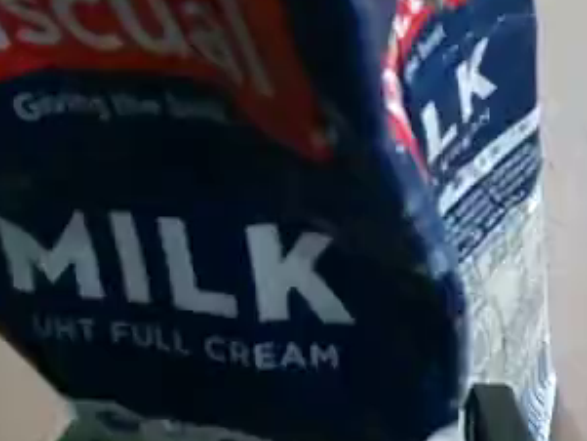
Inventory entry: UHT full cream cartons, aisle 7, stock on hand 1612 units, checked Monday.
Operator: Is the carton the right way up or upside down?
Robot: Right way up
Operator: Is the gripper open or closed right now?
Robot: I can't tell, because only a small dark piece that may be part of it shows at the bottom edge.
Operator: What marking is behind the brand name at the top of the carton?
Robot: A red patch
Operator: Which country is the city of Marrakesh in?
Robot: Morocco
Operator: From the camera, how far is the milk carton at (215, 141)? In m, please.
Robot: approximately 0.07 m
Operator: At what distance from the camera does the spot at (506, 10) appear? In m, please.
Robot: approximately 0.10 m
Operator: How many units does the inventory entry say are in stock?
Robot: The entry lists 1612 units in stock.
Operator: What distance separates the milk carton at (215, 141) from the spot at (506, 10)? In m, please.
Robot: approximately 0.05 m
